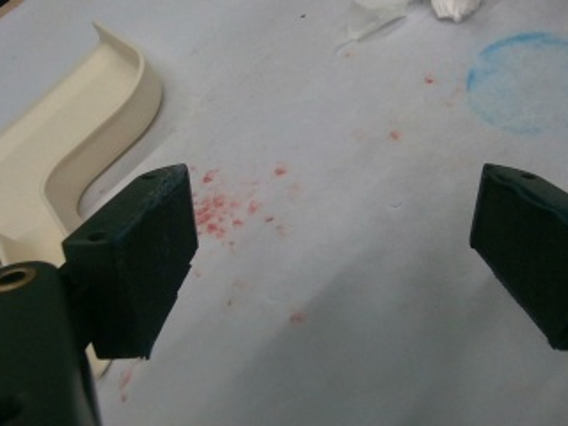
Between the surface at [551, 375] and the surface at [260, 400], the greater distance from the camera belongs to the surface at [260, 400].
The surface at [551, 375] and the surface at [458, 77] sit about 0.108 m from each other.
Ranking the surface at [442, 116] and the surface at [474, 309] by depth, the farther comes out as the surface at [442, 116].
The actual distance between the surface at [442, 116] and the surface at [260, 400] is close to 0.115 m.
The surface at [474, 309] and the surface at [141, 258] sit about 0.087 m from each other.
The surface at [141, 258] sits 0.078 m from the camera.
The surface at [418, 93] sits 0.147 m from the camera.
The surface at [458, 77] lies at roughly 0.144 m from the camera.
